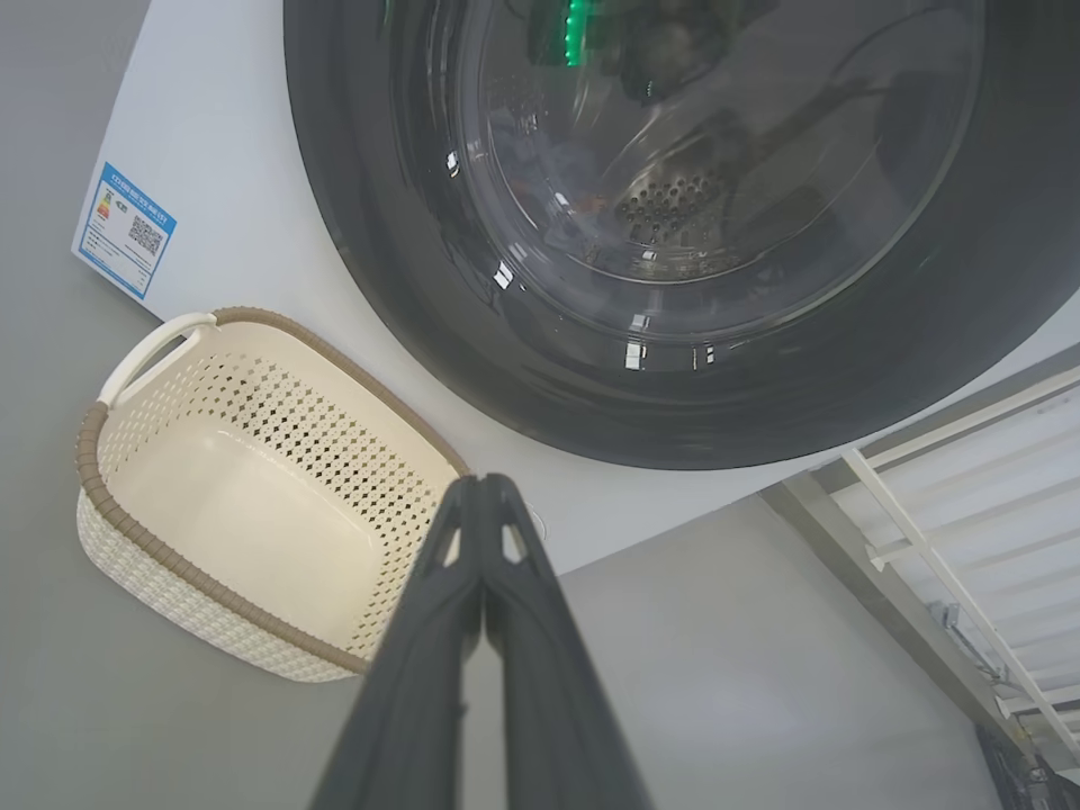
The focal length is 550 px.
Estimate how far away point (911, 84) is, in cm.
27.3
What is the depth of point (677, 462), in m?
0.40
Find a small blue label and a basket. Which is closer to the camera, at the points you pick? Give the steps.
Small blue label: pixel (129, 223), depth ≈ 42.9 cm
Basket: pixel (264, 474), depth ≈ 50.6 cm
Depths: 42.9 < 50.6
Answer: small blue label
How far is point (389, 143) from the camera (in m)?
0.33
